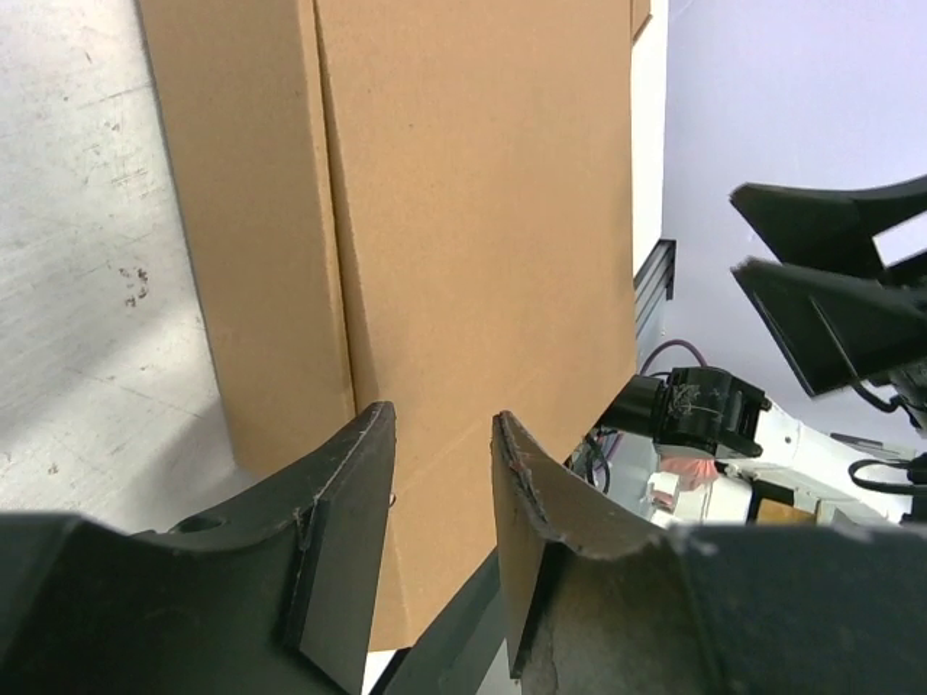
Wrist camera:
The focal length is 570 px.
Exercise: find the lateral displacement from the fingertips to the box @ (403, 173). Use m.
Approximately 0.013 m left.
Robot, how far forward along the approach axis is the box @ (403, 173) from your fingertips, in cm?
About 6.8 cm along the axis.
